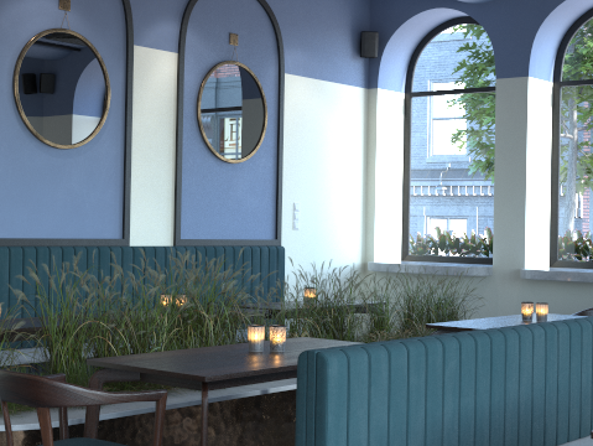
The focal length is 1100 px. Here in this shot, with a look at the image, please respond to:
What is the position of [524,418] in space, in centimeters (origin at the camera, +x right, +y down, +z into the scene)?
(88, 75, 425)

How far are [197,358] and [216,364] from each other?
215mm

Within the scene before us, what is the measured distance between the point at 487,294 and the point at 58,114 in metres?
4.21

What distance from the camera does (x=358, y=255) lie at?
10.6 m

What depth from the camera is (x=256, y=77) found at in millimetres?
9403

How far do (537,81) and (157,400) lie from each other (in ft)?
21.6

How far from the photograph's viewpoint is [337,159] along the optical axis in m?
10.3

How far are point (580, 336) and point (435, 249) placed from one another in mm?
6159

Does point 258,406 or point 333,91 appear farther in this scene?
point 333,91

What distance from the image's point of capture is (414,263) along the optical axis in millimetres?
10348

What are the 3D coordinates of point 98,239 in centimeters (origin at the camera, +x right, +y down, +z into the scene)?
(-146, 12, 807)

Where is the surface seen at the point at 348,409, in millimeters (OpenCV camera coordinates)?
(160, 573, 3380)

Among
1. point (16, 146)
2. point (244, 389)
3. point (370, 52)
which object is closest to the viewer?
point (244, 389)

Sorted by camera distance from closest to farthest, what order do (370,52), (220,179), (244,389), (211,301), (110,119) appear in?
1. (244,389)
2. (211,301)
3. (110,119)
4. (220,179)
5. (370,52)

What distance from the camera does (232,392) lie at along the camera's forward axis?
5616mm

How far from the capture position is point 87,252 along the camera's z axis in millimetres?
7940

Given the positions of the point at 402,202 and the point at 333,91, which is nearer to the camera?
the point at 333,91

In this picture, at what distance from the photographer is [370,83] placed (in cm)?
1069

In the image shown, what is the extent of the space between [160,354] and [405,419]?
59.4 inches

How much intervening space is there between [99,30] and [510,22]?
3.76 meters

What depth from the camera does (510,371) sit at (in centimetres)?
417

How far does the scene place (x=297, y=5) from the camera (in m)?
9.86

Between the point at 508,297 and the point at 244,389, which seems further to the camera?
the point at 508,297
